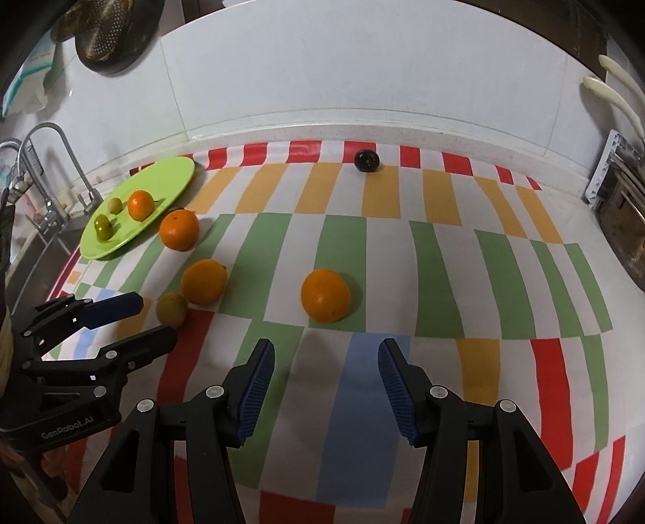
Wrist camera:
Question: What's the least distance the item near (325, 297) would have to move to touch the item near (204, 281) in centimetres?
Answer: 5.7 cm

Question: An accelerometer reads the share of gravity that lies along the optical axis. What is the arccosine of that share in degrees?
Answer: 41 deg

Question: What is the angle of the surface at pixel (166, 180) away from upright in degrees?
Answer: 76 deg

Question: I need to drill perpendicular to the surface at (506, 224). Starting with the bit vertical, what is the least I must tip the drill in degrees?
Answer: 0 deg

